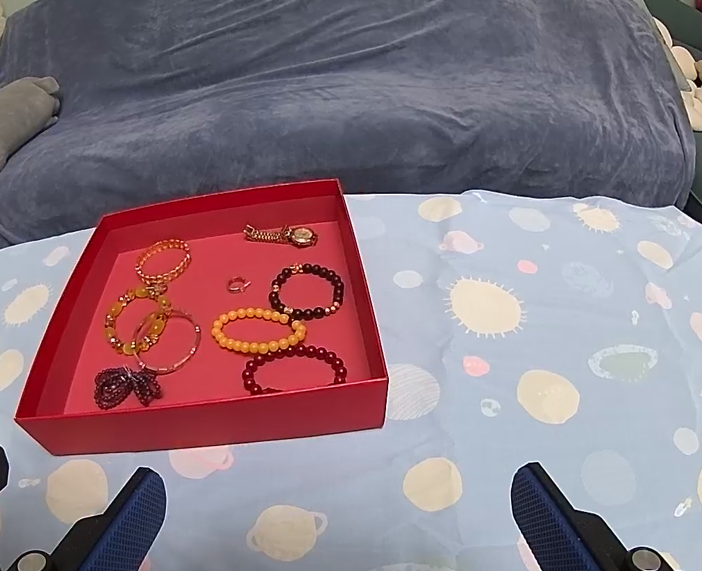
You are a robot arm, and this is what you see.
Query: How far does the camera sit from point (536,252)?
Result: 38.9 cm
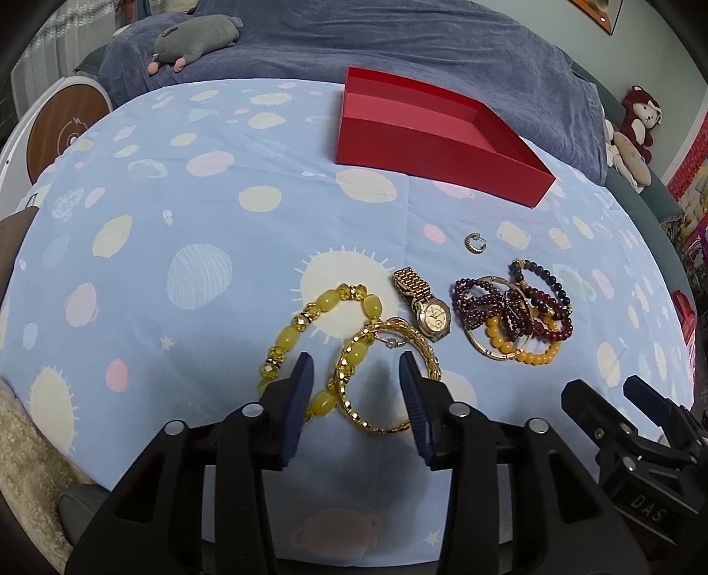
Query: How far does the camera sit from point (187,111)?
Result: 27.5 cm
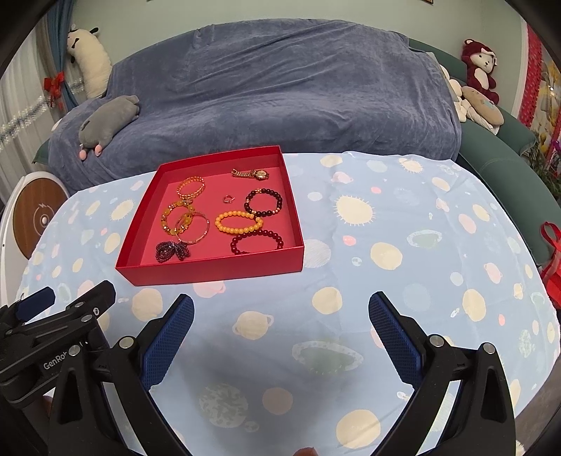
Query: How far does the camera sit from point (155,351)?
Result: 6.1 cm
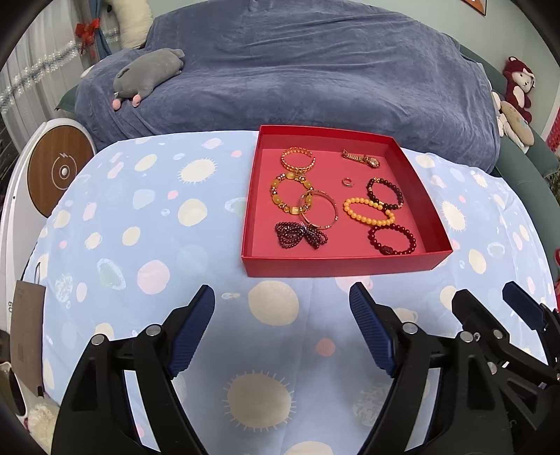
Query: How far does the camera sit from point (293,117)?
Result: 72.0 cm
